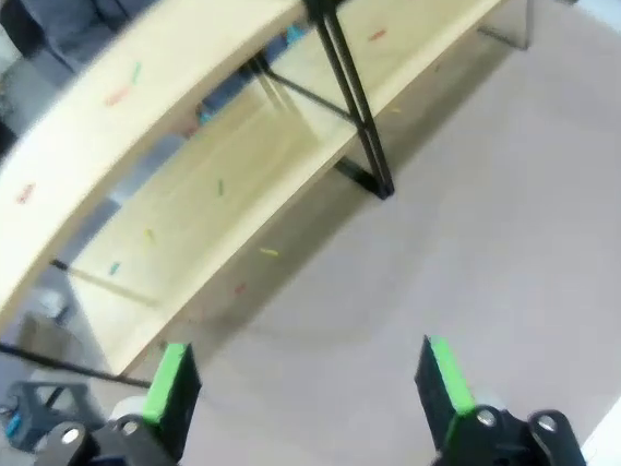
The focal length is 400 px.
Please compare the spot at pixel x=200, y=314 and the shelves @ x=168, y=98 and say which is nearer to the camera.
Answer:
The nearer one is the shelves @ x=168, y=98.
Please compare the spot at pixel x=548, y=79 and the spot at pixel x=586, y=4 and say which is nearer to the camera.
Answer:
The nearer one is the spot at pixel x=548, y=79.
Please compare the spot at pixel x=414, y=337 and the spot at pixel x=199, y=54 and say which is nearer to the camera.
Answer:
The nearer one is the spot at pixel x=199, y=54.
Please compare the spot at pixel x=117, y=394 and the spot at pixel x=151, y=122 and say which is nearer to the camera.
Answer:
The nearer one is the spot at pixel x=151, y=122.
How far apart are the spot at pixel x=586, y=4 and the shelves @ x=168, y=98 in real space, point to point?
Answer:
About 1602 millimetres, straight-line.
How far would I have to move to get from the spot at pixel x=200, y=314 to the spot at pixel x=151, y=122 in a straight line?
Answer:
Best guess: 380 millimetres.
